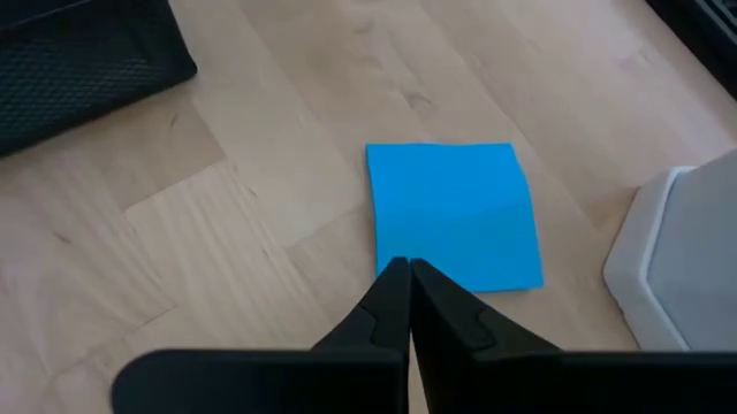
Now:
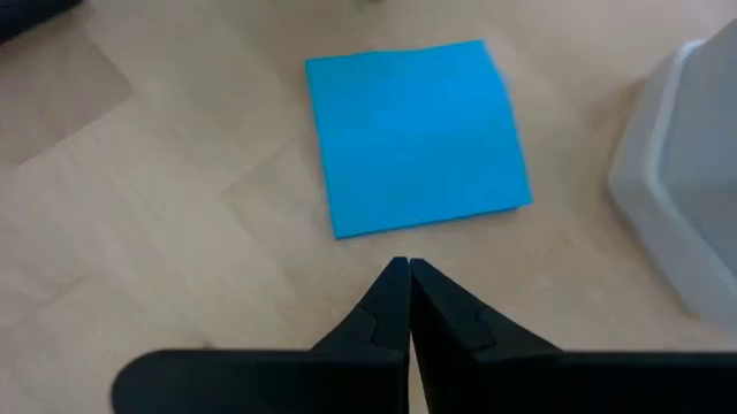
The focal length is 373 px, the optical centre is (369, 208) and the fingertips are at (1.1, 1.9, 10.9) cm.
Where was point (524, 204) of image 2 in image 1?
[536, 286]
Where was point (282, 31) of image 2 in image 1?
[349, 118]
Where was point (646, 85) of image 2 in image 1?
[640, 192]
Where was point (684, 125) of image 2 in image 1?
[671, 236]
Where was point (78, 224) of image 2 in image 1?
[169, 263]
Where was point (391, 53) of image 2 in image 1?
[437, 145]
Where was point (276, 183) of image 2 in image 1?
[332, 246]
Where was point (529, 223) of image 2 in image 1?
[538, 304]
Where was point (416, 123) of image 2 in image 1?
[452, 206]
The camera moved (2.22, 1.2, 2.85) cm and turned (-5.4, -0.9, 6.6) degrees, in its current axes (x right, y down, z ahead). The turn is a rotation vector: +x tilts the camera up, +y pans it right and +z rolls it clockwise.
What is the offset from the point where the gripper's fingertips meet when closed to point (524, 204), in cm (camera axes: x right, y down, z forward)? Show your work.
In image 1: (536, 286)
Lens distortion: small
Corrected for the turn = (536, 286) rotated by (5.4, 0.9, -6.6) degrees = (547, 231)
Disparity in y = 231 - 204 = 27 px
Pixels from centre = 231 - 208 = 23 px
Depth = (focal length * move down - pixels from centre * move ahead) / disparity = (373 * 1.2 - 23 * 2.85) / 27 = (447.6 - 65.55) / 27 = 382.05 / 27 = 14.2 cm
Right of the camera = (x - centre x) * depth / focal length = (524 - 369) * 14.2 / 373 = 5.9 cm
Down from the camera = (y - centre y) * depth / focal length = (204 - 208) * 14.2 / 373 = -0.2 cm
Offset = (right, down, depth) - fingertips = (5.9, -0.2, 14.2) - (1.1, 1.9, 10.9) = (4.8, -2.1, 3.3) cm
Between the fingers? no
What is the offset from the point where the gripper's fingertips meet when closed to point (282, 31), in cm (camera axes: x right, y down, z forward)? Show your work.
In image 1: (349, 118)
Lens distortion: small
Corrected for the turn = (349, 118) rotated by (5.4, 0.9, -6.6) degrees = (342, 83)
Disparity in x = 342 - 282 = 60 px
Pixels from centre = 342 - 369 = -27 px
Depth = (focal length * move right - pixels from centre * move ahead) / disparity = (373 * 2.22 - (-27) * 2.85) / 60 = (828.06 - (-76.95)) / 60 = 905.01 / 60 = 15.1 cm
Right of the camera = (x - centre x) * depth / focal length = (282 - 369) * 15.1 / 373 = -3.5 cm
Down from the camera = (y - centre y) * depth / focal length = (31 - 208) * 15.1 / 373 = -7.2 cm
Offset = (right, down, depth) - fingertips = (-3.5, -7.2, 15.1) - (1.1, 1.9, 10.9) = (-4.6, -9.1, 4.2) cm
Between the fingers? no
